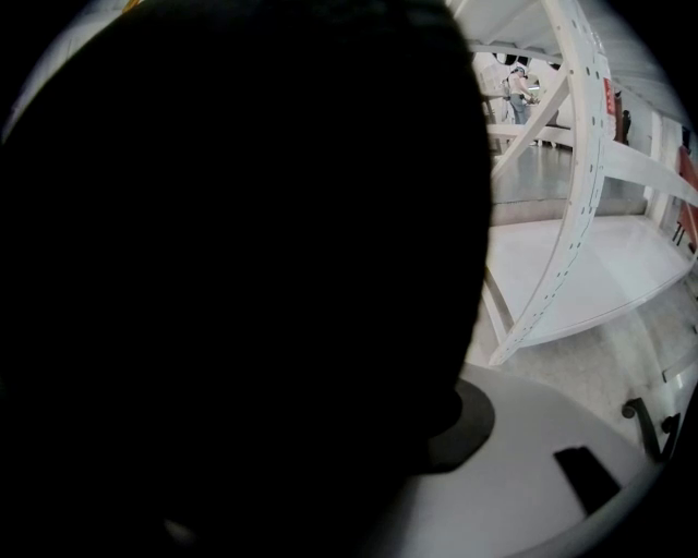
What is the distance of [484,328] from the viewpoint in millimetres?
508
